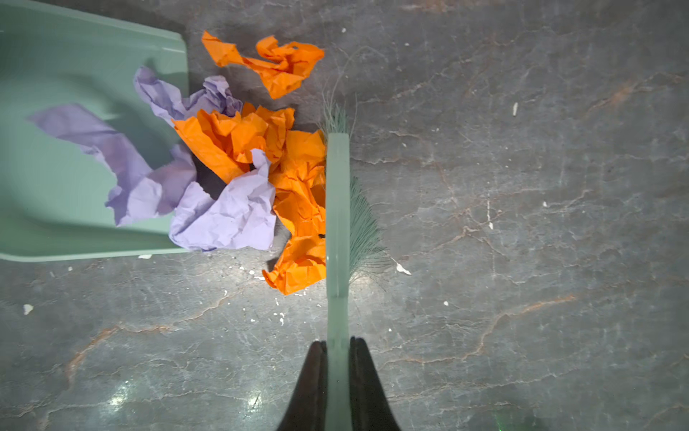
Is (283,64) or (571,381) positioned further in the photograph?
(571,381)

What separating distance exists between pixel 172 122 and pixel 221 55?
0.051 meters

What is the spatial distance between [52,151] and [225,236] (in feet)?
0.477

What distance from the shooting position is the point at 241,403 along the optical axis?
0.243 m

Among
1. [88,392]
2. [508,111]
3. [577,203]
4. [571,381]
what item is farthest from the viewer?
[571,381]

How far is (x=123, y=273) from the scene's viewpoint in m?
0.206

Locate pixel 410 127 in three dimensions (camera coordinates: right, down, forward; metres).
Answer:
(0.058, -0.064, 0.189)

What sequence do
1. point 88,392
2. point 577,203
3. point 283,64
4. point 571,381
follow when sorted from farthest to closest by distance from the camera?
point 571,381 > point 88,392 > point 577,203 > point 283,64

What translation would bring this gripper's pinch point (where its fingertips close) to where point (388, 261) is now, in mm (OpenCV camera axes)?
(47, -11, 120)

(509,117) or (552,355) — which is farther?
(552,355)

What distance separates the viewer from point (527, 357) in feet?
0.806

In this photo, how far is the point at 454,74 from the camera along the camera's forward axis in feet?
0.595

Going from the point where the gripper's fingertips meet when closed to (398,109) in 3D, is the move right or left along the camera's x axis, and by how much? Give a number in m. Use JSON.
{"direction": "right", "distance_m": 0.049}

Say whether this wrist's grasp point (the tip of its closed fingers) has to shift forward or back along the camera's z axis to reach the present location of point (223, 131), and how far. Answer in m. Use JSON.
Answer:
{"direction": "forward", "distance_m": 0.060}

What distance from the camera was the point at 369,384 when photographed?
2.70 inches

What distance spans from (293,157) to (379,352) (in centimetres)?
19.1

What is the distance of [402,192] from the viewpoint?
200mm

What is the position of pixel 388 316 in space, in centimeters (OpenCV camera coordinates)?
(4.9, 8.9, 22.7)

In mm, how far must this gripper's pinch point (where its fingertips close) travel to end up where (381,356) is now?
170

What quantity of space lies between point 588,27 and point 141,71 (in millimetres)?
319

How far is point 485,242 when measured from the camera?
0.703ft

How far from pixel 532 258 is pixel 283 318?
0.769 feet

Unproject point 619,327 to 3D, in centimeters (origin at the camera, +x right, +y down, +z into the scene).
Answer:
(28.5, 10.6, 24.1)

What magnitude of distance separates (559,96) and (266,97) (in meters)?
0.227

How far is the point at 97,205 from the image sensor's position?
186mm

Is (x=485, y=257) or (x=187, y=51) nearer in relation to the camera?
(x=187, y=51)

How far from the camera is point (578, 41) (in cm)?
18.0
